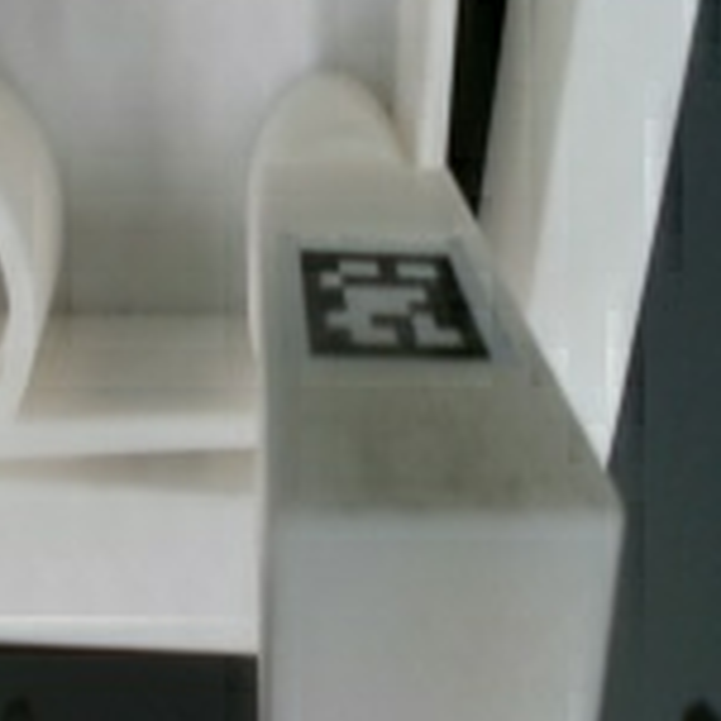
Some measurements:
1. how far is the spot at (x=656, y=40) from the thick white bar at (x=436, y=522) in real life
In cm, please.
Roughly 8.5 centimetres.
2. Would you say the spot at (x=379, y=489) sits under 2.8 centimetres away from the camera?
Nope.
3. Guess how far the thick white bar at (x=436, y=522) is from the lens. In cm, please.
Roughly 6.4 centimetres.
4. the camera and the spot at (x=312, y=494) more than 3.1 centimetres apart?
Yep.
